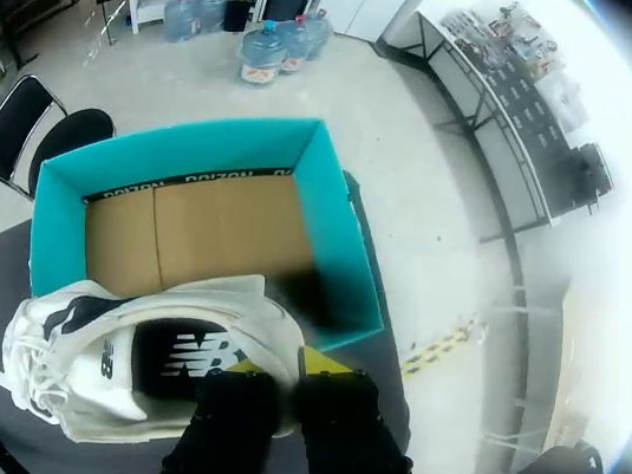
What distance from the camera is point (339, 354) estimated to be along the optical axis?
399mm

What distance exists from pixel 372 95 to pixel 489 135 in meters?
1.34

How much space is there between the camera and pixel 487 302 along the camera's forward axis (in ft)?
5.67

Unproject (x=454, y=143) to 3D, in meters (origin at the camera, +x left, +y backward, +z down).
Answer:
(-1.402, -2.113, -0.952)

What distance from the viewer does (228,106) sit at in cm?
133.2

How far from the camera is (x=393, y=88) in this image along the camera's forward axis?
6.602ft

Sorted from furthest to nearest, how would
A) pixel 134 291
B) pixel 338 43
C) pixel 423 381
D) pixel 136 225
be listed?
1. pixel 338 43
2. pixel 423 381
3. pixel 136 225
4. pixel 134 291

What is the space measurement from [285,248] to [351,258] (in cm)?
13.4

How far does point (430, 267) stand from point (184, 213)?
1.57m

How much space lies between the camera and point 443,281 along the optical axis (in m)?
1.57

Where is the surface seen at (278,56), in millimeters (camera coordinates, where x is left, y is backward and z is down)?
(202, -1251, -1138)

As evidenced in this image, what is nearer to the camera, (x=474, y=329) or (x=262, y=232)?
(x=262, y=232)

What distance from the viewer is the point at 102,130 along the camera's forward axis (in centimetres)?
51.6

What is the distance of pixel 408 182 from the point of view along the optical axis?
1.68 meters

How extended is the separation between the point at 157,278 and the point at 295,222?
0.24 m

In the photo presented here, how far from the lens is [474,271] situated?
5.705ft

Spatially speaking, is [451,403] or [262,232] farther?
[451,403]

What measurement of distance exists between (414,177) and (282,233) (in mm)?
1582

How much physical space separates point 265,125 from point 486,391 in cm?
253.6

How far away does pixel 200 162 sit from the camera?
1.092 ft

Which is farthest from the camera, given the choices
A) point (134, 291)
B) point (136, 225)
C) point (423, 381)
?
point (423, 381)

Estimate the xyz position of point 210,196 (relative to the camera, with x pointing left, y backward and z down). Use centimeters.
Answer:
(17.3, -38.5, -6.9)
